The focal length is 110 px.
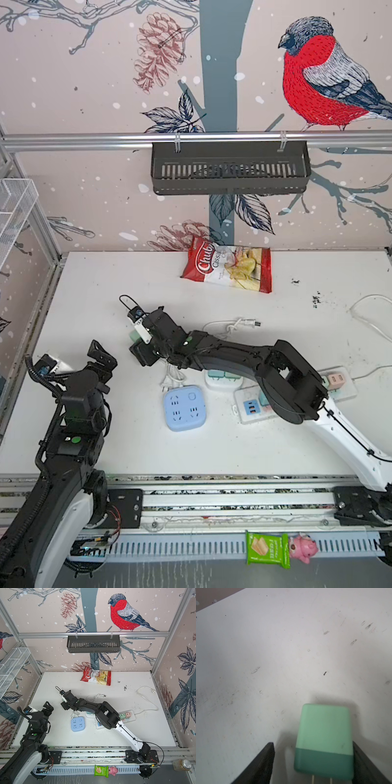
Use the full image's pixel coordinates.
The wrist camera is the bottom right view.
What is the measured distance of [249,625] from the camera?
0.188m

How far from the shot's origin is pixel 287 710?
0.119 meters

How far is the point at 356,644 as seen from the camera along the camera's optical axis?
0.435ft

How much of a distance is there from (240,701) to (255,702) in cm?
1.8

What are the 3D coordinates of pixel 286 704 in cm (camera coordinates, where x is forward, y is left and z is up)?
(12.2, 0.8, -1.9)

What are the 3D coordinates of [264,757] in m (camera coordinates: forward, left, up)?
(0.080, 0.019, -0.045)

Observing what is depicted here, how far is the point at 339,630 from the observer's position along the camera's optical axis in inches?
5.83

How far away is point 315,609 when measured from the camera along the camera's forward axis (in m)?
0.175

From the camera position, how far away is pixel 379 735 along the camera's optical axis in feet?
0.292

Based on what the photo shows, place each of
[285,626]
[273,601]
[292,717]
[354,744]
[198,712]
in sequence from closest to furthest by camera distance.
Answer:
[354,744] → [292,717] → [198,712] → [285,626] → [273,601]

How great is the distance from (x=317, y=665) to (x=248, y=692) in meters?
0.088

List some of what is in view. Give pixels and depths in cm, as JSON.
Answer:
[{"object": "green plug", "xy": [324, 740], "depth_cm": 7.8}]

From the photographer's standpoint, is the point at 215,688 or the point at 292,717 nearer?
the point at 292,717

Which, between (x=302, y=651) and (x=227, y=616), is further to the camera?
(x=227, y=616)

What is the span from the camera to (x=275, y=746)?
4.28 inches

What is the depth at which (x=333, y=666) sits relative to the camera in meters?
0.127

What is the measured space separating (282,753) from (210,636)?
19.8 centimetres
